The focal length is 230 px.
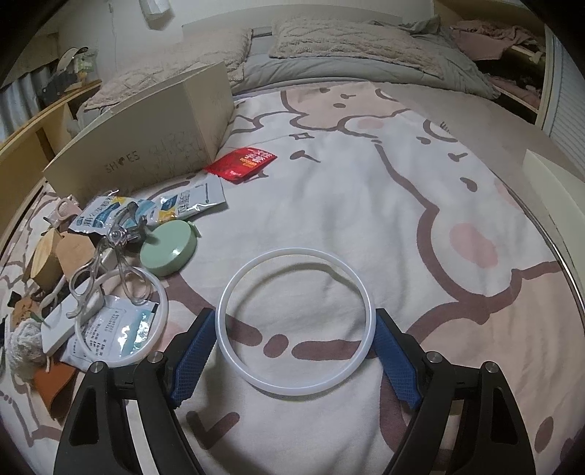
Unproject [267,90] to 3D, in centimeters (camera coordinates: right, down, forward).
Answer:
(-9.1, -53.5, 61.1)

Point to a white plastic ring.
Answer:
(294,325)

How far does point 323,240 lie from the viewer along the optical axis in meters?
0.15

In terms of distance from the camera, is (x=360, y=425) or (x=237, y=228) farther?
(x=237, y=228)

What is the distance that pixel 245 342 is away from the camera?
0.372 ft

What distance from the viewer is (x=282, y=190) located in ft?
0.63

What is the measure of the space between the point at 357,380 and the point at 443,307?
2.65 inches

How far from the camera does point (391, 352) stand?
0.275 ft

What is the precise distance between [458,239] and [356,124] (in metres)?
0.23

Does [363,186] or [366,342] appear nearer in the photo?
[366,342]

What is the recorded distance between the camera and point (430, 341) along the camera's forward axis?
0.10 metres

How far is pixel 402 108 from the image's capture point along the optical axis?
31.7 centimetres

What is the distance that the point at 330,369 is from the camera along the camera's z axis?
0.10 metres

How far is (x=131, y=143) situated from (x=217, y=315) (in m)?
0.24

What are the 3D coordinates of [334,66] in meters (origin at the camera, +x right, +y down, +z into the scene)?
(0.139, -0.641, 0.580)

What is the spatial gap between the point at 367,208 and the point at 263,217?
0.268ft

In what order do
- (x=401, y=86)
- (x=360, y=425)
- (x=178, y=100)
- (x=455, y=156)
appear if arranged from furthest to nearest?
(x=401, y=86) > (x=455, y=156) > (x=178, y=100) > (x=360, y=425)

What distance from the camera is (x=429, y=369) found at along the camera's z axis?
62mm
